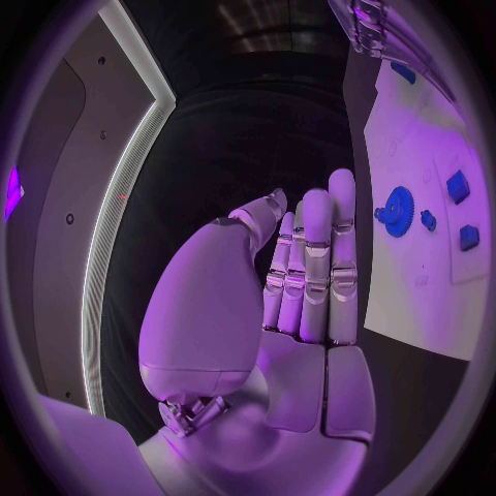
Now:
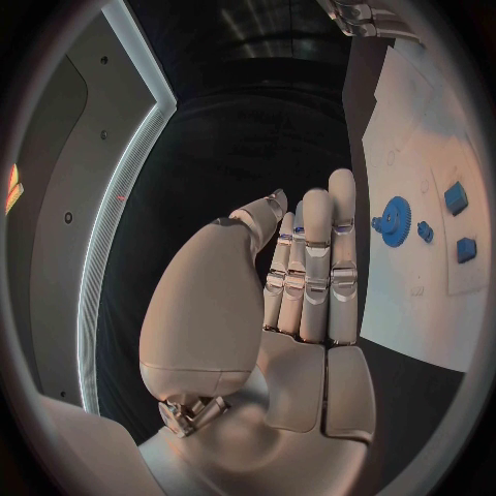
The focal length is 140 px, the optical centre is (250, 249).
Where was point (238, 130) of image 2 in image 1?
[237, 125]
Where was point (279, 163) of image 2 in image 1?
[280, 157]
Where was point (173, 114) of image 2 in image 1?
[172, 111]
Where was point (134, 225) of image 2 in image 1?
[136, 224]
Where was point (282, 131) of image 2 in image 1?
[282, 125]
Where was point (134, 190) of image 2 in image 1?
[135, 189]
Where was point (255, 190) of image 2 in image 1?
[256, 184]
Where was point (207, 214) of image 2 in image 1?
[207, 212]
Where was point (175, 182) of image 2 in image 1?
[175, 179]
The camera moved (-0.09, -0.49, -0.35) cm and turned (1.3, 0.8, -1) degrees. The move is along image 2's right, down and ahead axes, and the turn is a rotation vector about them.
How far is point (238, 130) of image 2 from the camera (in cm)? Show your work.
Same point in image 1: (237, 125)
Lens distortion: too large to triangulate
Estimated depth ~ 80.2 cm
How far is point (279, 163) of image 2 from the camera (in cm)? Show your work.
Same point in image 1: (280, 157)
Lens distortion: too large to triangulate
Estimated depth ~ 69.7 cm
